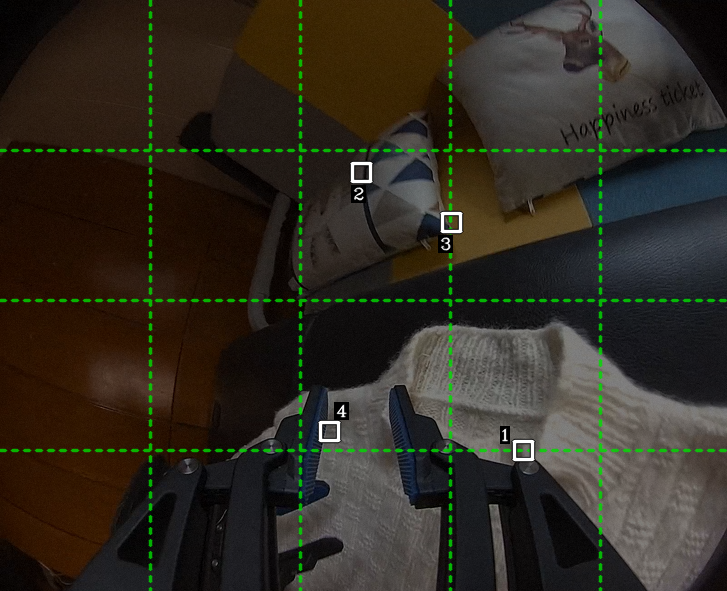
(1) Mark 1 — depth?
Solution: roughly 9.9 cm
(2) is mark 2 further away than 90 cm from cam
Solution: no
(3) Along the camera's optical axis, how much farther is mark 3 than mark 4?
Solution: roughly 21.9 cm
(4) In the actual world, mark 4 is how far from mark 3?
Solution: roughly 38.8 cm
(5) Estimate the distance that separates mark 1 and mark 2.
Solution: roughly 55.4 cm
